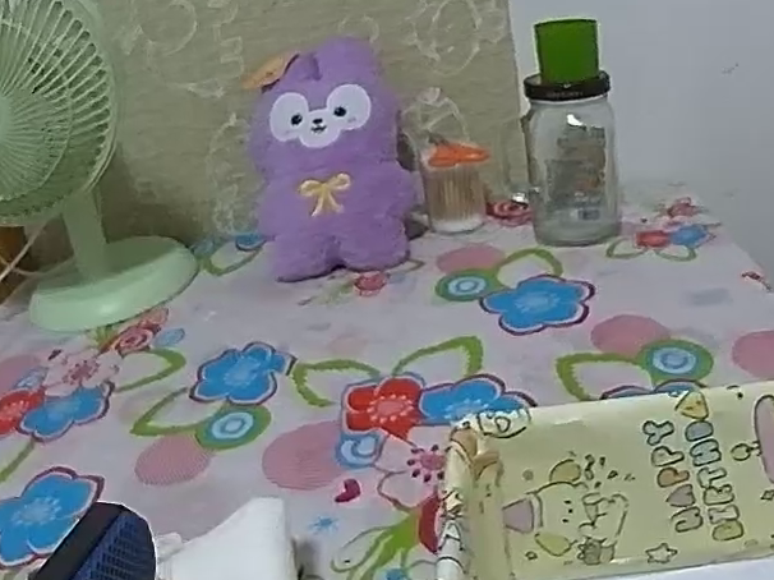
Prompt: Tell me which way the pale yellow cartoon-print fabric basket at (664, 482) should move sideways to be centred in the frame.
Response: left

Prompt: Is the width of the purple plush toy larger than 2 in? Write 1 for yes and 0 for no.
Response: 1

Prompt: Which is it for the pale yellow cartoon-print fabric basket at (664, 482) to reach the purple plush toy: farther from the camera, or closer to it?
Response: farther

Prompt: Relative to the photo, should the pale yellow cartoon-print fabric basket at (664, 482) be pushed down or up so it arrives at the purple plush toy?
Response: up

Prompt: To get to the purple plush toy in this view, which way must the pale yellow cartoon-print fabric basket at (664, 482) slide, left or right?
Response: left

